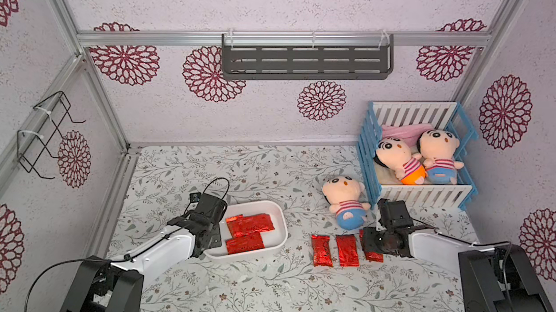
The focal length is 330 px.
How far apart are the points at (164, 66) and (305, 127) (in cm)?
53.7
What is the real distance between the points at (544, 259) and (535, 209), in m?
0.12
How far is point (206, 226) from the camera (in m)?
0.69
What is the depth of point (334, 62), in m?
0.96
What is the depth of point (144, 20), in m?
0.92
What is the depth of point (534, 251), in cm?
83.5
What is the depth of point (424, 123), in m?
1.13
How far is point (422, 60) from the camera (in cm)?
103.6
